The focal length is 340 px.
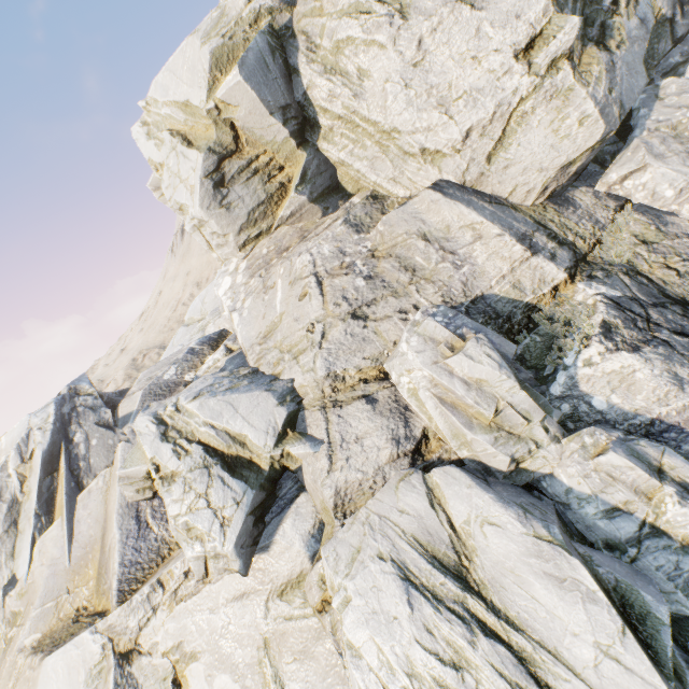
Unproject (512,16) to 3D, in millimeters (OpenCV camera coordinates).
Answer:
(4688, -9122, 9586)

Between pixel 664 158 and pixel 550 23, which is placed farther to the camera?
pixel 664 158

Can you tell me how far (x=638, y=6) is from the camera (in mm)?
10641

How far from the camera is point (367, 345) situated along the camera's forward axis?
995cm

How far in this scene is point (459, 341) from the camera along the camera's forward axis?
7844mm

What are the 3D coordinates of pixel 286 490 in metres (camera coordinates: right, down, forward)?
(-1.52, 3.85, 9.09)

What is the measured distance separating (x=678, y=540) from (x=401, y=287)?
7998 millimetres

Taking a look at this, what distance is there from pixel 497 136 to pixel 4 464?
69.7 ft

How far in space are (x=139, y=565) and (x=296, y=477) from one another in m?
4.96

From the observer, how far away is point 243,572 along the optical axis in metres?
8.18

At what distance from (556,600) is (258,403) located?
7523mm

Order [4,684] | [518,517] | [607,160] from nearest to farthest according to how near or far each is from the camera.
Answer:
[518,517] < [4,684] < [607,160]

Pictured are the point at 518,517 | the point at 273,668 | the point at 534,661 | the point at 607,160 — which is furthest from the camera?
the point at 607,160

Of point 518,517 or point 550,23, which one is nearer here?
point 518,517

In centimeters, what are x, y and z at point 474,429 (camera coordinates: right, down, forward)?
(277, 180, 735)

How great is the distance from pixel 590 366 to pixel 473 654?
6044 millimetres

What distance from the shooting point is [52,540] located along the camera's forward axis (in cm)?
1098

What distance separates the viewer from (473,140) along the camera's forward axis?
435 inches

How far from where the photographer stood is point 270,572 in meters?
8.11

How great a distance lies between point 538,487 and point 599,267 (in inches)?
246

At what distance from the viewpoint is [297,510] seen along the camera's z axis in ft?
28.4

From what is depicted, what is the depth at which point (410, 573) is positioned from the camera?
6.48 metres

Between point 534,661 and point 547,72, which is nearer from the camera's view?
point 534,661
